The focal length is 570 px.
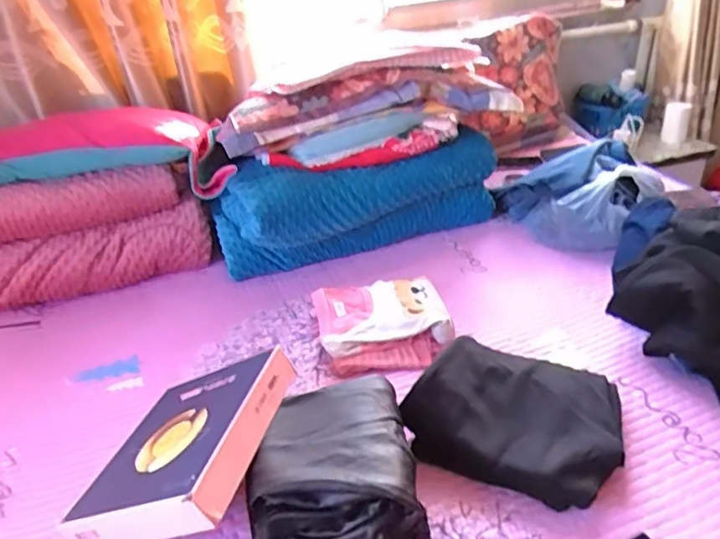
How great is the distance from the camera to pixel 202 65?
4.846 feet

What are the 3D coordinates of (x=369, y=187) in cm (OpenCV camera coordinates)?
(2.1, -18.1, 125.7)

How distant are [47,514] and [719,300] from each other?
3.235 feet

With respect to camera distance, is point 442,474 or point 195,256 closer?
point 442,474

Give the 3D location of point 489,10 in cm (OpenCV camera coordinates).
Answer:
(43.3, -86.7, 191.2)

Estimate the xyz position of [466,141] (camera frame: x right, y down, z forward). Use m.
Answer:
(0.243, -0.291, 1.302)

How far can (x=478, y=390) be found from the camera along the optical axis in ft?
2.664

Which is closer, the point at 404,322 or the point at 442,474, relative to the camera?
the point at 442,474

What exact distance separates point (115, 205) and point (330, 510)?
2.819 ft

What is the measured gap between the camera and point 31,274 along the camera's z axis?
1143mm

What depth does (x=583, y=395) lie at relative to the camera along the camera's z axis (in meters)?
0.806

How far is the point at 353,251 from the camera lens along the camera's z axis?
1.312m

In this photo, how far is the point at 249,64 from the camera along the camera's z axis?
150.4 centimetres

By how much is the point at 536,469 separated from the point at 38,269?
39.24 inches

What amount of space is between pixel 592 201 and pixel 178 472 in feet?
3.093

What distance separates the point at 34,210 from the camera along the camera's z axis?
1158 mm

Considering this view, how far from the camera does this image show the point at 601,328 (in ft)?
3.330

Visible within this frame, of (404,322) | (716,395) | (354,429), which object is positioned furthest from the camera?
(404,322)

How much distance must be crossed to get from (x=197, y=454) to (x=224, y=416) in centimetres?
6.2

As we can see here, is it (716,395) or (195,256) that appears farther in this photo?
(195,256)

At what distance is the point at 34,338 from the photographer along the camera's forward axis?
3.743 feet

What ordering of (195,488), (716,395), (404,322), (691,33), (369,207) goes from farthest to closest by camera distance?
(691,33), (369,207), (404,322), (716,395), (195,488)

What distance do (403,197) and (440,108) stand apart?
22.6 centimetres
